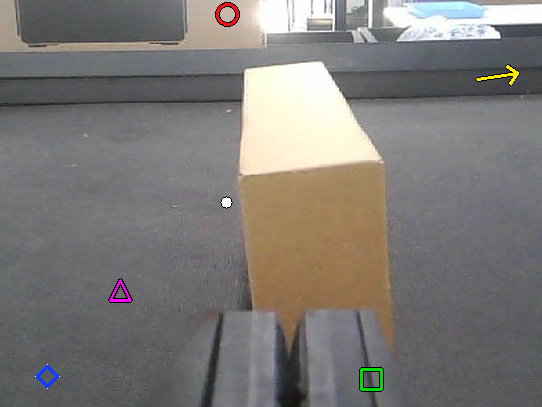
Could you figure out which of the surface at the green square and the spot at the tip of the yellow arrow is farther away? spot at the tip of the yellow arrow
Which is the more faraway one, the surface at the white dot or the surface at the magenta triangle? surface at the white dot
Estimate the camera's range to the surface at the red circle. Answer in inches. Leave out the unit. 37.4
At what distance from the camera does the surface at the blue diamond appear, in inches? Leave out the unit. 15.1
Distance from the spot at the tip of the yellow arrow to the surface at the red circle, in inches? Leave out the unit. 17.0
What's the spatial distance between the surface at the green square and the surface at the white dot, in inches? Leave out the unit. 20.3
